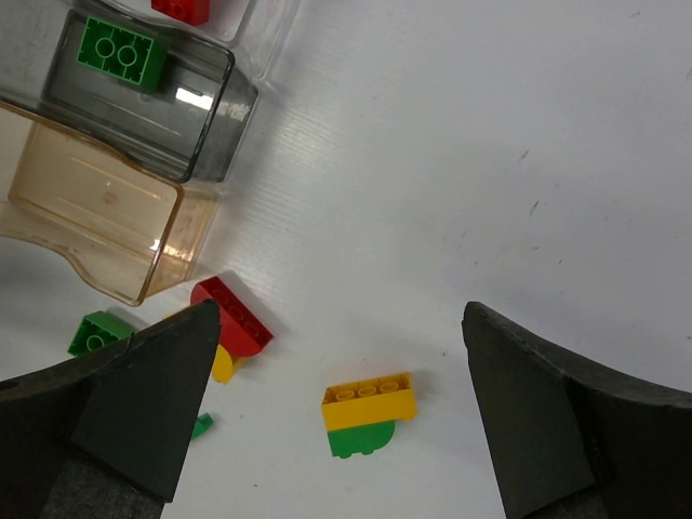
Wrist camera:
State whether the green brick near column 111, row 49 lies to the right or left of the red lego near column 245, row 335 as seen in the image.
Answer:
left
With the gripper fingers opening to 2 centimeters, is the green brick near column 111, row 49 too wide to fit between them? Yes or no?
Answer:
yes
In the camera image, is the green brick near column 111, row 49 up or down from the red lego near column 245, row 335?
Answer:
up
